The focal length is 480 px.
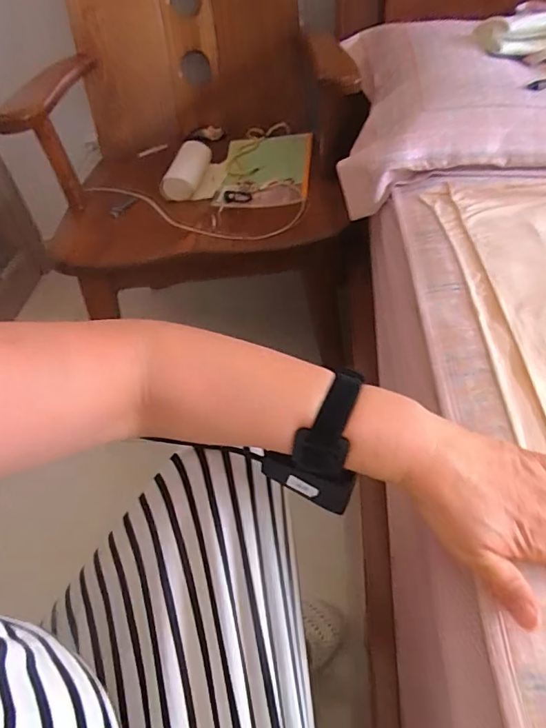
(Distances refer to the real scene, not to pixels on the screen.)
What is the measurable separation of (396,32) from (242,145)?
1.231 feet

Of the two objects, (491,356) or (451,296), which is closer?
(491,356)

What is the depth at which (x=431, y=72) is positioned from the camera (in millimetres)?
691

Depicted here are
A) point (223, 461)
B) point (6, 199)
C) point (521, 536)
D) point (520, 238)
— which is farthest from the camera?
point (6, 199)

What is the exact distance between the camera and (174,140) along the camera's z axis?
1.11 metres

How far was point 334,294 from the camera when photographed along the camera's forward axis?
86.4cm

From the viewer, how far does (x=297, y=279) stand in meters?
0.86

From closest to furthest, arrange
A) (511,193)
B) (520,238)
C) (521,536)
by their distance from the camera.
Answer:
(521,536)
(520,238)
(511,193)

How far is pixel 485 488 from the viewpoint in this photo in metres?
0.31

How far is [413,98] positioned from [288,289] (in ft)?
1.16

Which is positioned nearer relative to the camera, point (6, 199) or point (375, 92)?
point (375, 92)

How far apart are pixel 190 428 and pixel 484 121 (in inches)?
23.58

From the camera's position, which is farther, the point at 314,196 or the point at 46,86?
the point at 46,86

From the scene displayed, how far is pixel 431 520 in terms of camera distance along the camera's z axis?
0.31 m

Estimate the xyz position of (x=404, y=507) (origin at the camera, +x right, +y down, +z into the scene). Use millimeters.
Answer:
(125, 136, 457)

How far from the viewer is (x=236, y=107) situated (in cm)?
107.2

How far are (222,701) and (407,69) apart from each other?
825mm

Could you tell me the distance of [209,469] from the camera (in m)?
0.41

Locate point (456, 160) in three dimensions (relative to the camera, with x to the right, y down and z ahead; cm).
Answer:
(25.1, -27.7, 65.6)

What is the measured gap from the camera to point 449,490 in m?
0.31

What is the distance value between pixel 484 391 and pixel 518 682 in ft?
0.71

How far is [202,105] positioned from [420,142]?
0.64 m

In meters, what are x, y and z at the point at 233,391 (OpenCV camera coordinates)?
(-0.026, 0.018, 0.313)
